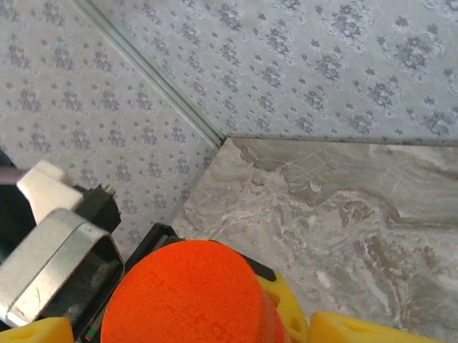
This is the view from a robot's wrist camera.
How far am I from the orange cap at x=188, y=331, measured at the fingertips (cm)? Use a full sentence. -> From the end effector fingertips to the orange cap at x=188, y=331 it is 0.6 cm.
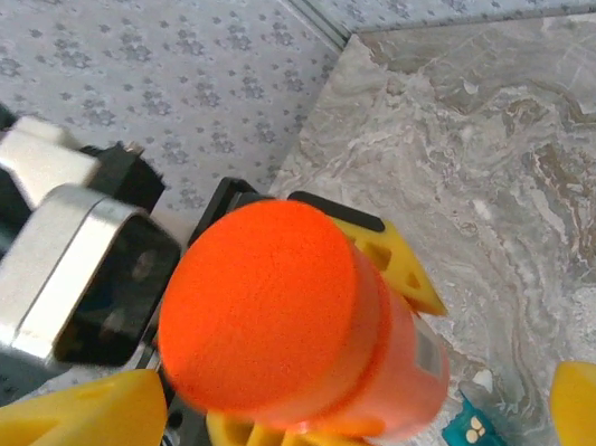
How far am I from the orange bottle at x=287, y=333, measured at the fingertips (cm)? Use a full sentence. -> From the end effector fingertips to the orange bottle at x=287, y=333 it is 2.0 cm.
